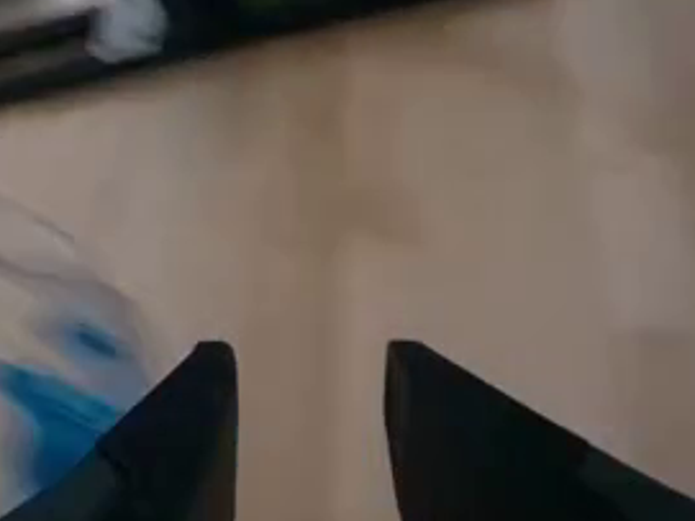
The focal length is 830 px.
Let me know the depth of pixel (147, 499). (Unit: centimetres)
6.5 centimetres
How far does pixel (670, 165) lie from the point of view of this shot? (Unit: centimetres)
44.3 centimetres
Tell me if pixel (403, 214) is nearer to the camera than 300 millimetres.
nope
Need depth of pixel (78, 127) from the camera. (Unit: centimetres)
60.6 centimetres
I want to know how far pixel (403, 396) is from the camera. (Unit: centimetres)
9.7 centimetres
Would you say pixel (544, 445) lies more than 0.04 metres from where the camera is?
yep
